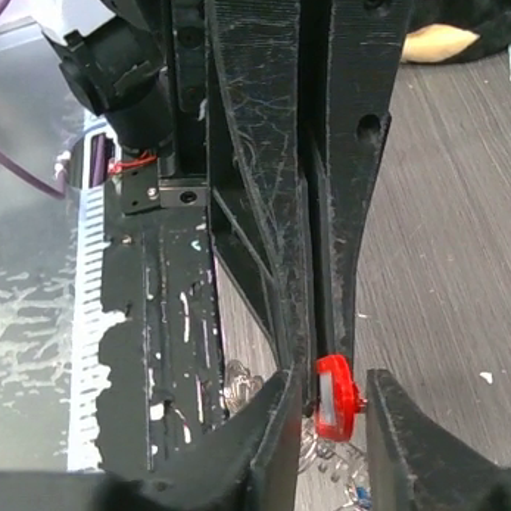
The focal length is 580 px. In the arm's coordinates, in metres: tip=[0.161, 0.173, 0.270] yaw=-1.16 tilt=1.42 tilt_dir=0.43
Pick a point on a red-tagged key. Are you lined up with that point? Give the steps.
Red-tagged key: at (340, 401)
Where the gripper would land if lowered vertically: (335, 388)
Error right in the image: about 0.002 m
Error up in the image: about -0.004 m
Image right, in the arm's axes = (cos(yaw), sin(yaw)) = (cos(-1.16), sin(-1.16)) = (0.399, -0.917)
Image up, in the arm's axes = (-sin(yaw), cos(yaw)) = (0.917, 0.399)
Move = error right * image right + error up * image up = 0.002 * (0.399, -0.917) + (-0.004) * (0.917, 0.399) = (-0.003, -0.003) m
Target = tip + move = (0.161, 0.173) + (-0.003, -0.003) = (0.158, 0.170) m
Length of the move = sqrt((-0.003)^2 + (-0.003)^2) = 0.004 m
Lined up (within 0.02 m)? 0.004 < 0.02, so yes
